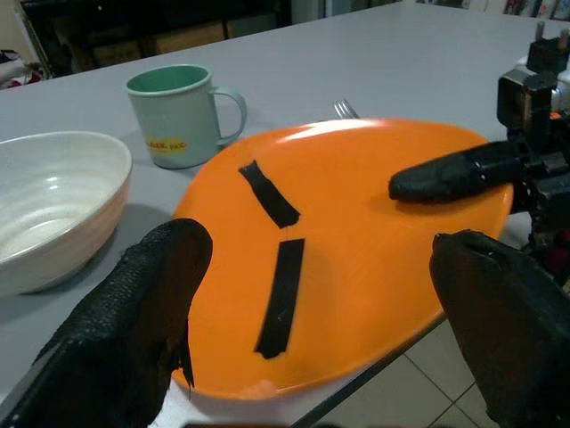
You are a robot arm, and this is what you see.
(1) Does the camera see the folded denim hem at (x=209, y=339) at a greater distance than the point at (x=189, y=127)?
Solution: can't see any folded denim hem
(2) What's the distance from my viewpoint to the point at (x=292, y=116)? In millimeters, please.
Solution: 431 mm
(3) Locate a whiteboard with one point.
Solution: no whiteboard in view
